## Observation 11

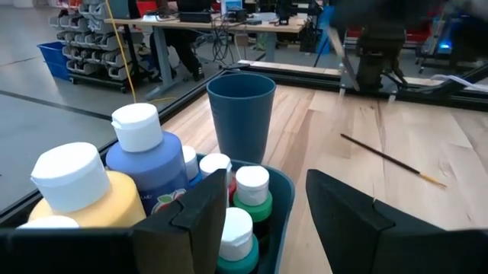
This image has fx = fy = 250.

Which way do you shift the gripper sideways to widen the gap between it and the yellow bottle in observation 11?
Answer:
Right.
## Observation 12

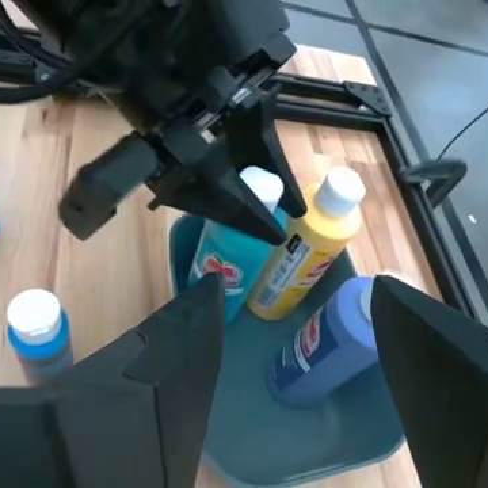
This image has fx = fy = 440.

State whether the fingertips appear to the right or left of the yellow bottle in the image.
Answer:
Left.
